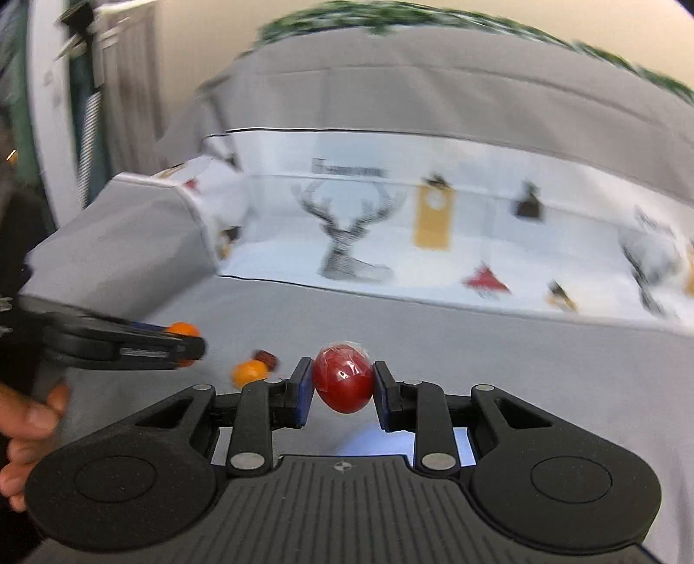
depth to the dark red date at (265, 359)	372 mm
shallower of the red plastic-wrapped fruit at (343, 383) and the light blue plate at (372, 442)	The red plastic-wrapped fruit
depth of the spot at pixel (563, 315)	430 mm
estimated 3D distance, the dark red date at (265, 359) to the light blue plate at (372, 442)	163 mm
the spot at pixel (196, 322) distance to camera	448 mm
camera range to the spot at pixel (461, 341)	409 mm
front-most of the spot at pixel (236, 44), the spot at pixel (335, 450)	The spot at pixel (335, 450)
